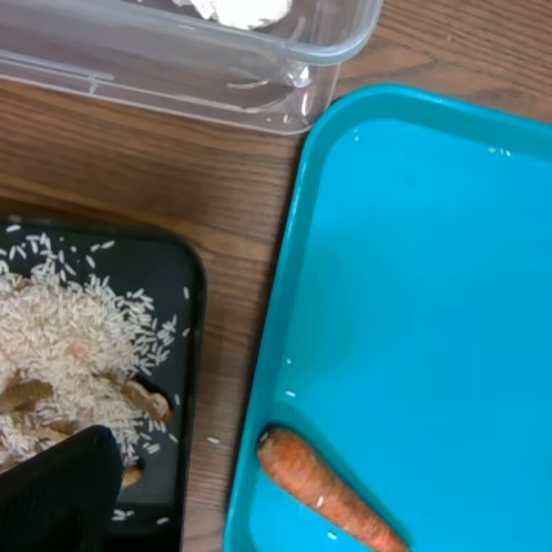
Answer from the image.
Lateral offset, tool tip to the black tray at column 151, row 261? I need it in millimeters. Reply in plain English. The side offset from the fingertips to the black tray works out to 101 millimeters to the left.
In the gripper's own frame, what is the left/right and up/down move toward the carrot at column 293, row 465? I need it in millimeters. Reply in plain English. Lining up the fingers on the carrot means moving them 27 millimeters to the left and 133 millimeters down.
